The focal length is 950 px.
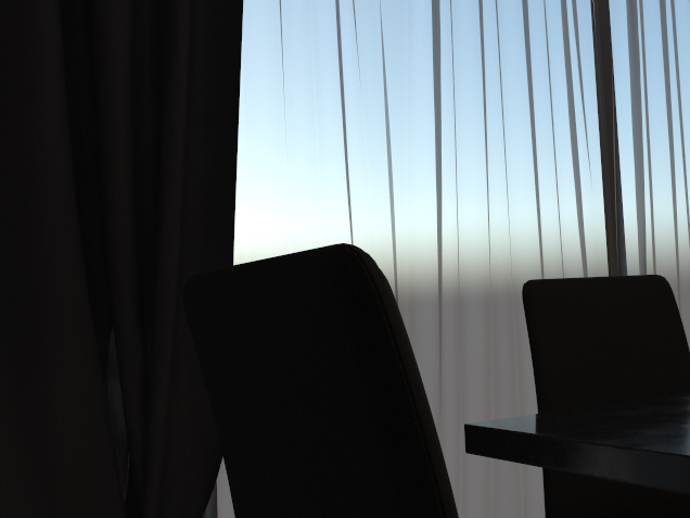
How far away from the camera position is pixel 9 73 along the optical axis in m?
2.71

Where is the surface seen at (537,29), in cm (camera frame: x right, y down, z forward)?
(79, -96, 389)

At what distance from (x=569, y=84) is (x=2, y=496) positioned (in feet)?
8.31

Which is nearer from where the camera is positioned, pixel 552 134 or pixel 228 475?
pixel 228 475

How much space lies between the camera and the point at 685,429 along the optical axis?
110 centimetres

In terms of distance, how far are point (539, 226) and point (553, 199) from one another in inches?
6.6

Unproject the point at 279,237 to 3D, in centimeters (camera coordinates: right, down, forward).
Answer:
(-21, -7, 321)

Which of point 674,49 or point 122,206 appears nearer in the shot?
point 122,206

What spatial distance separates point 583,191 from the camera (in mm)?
3947

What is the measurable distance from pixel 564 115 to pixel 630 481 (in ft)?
10.1

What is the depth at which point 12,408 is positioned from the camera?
2705 millimetres

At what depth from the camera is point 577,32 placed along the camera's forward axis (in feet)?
12.9

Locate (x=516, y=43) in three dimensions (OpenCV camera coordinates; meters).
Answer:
(0.69, -0.87, 3.79)

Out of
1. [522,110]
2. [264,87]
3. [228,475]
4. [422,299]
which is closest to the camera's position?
[228,475]

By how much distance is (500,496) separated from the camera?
11.9ft

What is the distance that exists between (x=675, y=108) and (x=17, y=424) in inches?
120

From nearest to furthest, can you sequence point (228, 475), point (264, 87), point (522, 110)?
point (228, 475) → point (264, 87) → point (522, 110)

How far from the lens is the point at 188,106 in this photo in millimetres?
2998

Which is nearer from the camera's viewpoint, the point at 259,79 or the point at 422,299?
the point at 259,79

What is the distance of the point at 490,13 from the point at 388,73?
578 millimetres

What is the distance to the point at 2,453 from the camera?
8.82ft

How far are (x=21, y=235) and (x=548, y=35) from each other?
2.27m

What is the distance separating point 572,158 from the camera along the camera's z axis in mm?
3874
